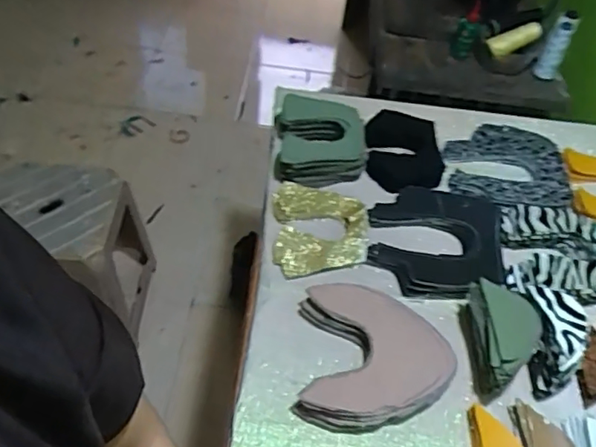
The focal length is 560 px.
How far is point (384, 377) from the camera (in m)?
0.65
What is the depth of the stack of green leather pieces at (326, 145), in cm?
90.2
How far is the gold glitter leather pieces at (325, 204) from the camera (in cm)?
80.6
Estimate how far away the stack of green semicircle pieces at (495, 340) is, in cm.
66.9
